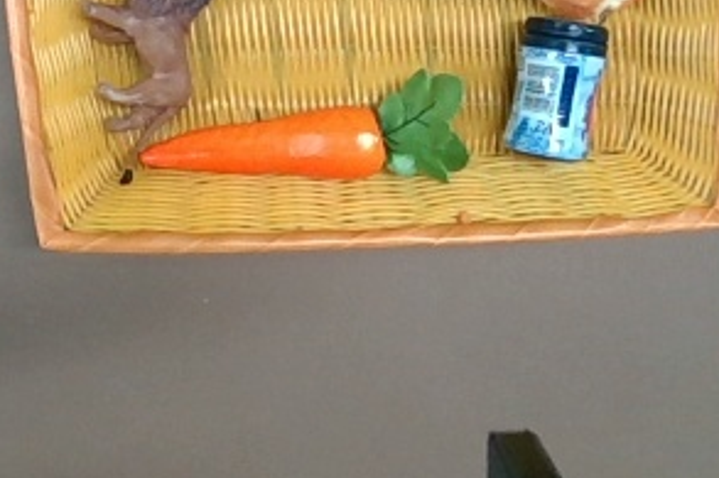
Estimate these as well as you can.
Which side of centre would the yellow basket at (13, 3) appear on in a copy of this photo wrongly mirrored left-to-right twice, left or right? Answer in JSON.

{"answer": "left"}

If the yellow basket at (13, 3) were pushed directly toward the centre of the photo, which way would it move in the image, left or right? Answer in JSON.

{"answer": "right"}

